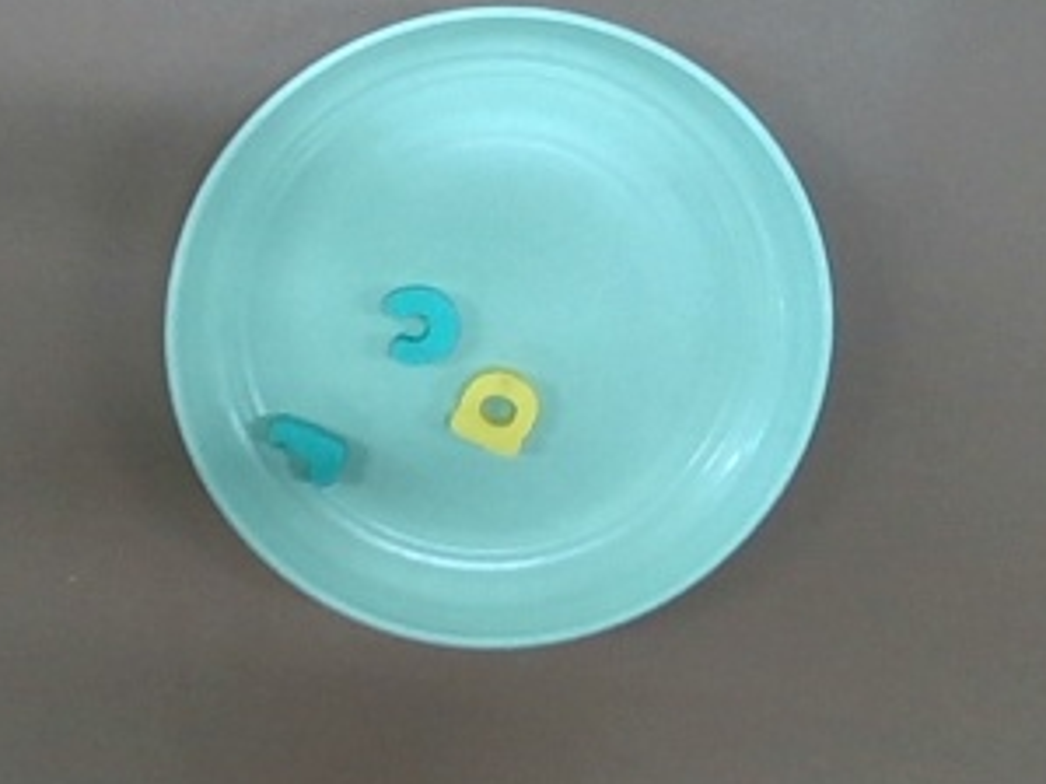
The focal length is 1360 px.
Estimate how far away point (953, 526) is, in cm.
44.3
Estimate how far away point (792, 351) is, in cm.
41.0
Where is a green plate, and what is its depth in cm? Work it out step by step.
Position in the image: (533, 166)
Opposite edges: (166, 327), (830, 327)
Apparent size = 830 - 166 = 664 px
Actual size ≈ 19.8 cm
Depth = focal length * actual size / apparent size = 1360 * 19.8 / 664 = 40.6 cm
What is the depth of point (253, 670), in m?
0.456
